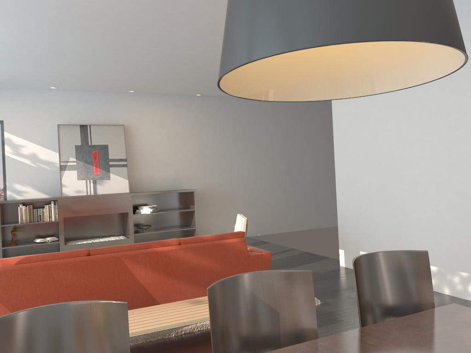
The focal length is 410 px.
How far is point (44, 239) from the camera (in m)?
7.011
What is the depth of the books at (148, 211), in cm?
780.1
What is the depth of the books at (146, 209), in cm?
780.1
